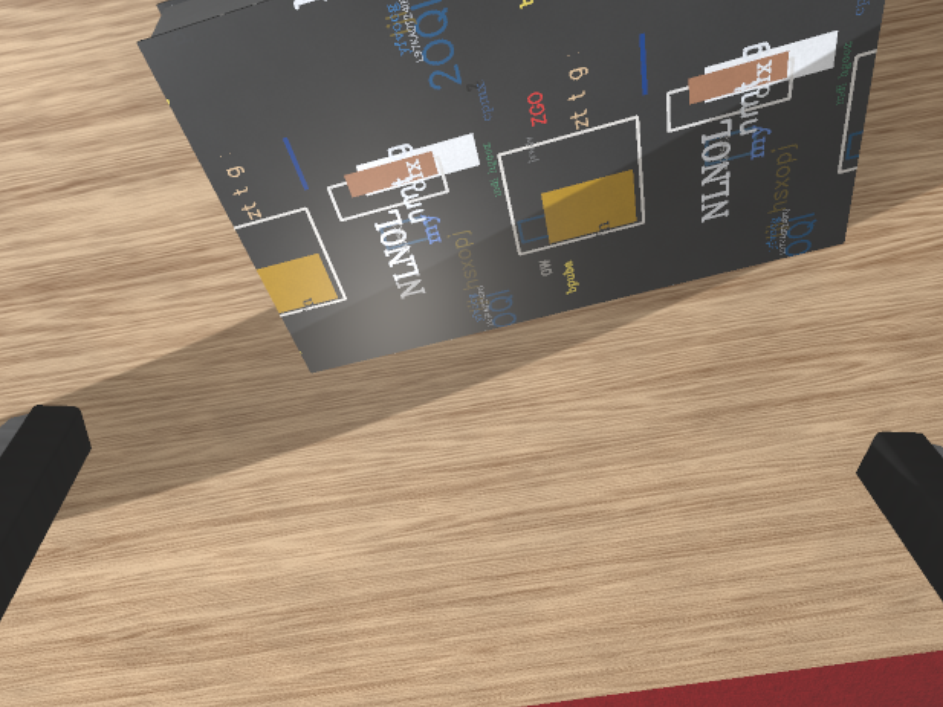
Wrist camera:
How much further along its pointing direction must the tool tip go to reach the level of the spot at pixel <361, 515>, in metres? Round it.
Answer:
Something like 0.19 m.
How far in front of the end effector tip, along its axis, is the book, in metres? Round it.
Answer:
About 0.14 m.
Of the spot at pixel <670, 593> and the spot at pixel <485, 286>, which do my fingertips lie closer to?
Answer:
The nearer one: the spot at pixel <485, 286>.
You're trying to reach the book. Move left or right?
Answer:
Right, no doubt.
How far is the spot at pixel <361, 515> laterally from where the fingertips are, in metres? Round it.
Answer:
Just about 0.03 m left.
